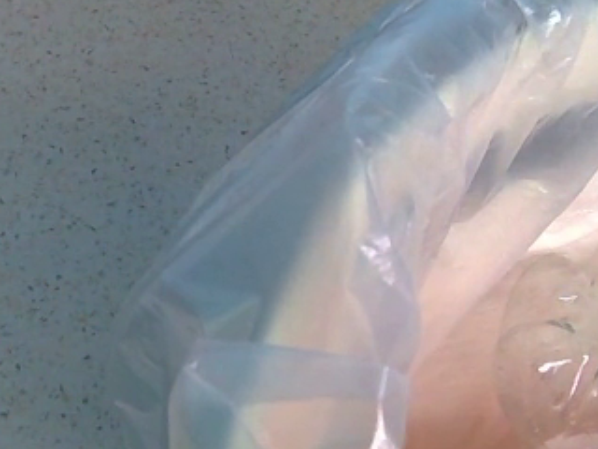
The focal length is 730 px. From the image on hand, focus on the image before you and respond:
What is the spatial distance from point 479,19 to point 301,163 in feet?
0.126

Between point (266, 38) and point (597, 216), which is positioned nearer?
point (597, 216)

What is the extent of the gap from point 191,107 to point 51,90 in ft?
0.302

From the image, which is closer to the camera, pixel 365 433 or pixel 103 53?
pixel 365 433

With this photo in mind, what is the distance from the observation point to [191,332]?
0.069m

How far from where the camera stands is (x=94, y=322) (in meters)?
0.387

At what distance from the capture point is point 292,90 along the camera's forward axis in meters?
0.507

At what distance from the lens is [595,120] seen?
0.134m

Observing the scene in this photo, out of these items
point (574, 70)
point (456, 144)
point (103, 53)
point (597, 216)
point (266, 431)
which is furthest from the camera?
point (103, 53)

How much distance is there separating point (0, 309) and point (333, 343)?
350 mm

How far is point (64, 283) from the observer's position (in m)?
0.395

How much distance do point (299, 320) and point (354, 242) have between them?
11 millimetres

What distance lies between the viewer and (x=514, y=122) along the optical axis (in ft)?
0.385

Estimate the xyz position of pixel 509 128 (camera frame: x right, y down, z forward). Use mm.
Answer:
(31, -15, 116)

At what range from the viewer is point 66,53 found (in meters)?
0.475

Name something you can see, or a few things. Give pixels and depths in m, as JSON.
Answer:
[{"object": "liner", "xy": [281, 410], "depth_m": 0.063}]

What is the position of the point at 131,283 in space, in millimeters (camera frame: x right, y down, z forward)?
(-95, 33, 405)

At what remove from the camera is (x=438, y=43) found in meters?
0.097
